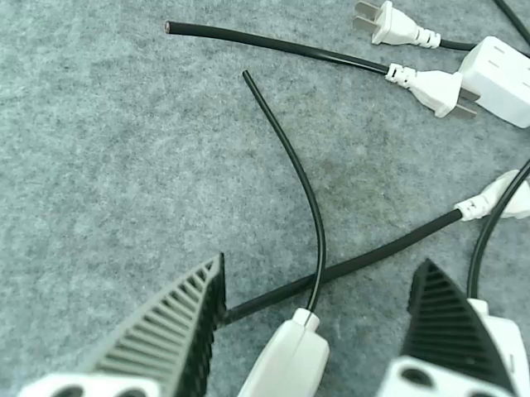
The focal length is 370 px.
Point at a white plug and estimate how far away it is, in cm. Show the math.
Pixel: (287, 370)
Endpoints: (264, 348), (320, 379)
Size in pixels = sqrt((320 - 264)**2 + (379 - 348)**2) = 64 px
Physical size ~ 2.2 cm
Depth = focal length * physical size / size in pixels = 370 * 2.2 / 64 = 12.7 cm
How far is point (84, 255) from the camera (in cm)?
15.9
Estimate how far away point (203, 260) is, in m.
0.165
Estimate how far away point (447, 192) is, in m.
0.194
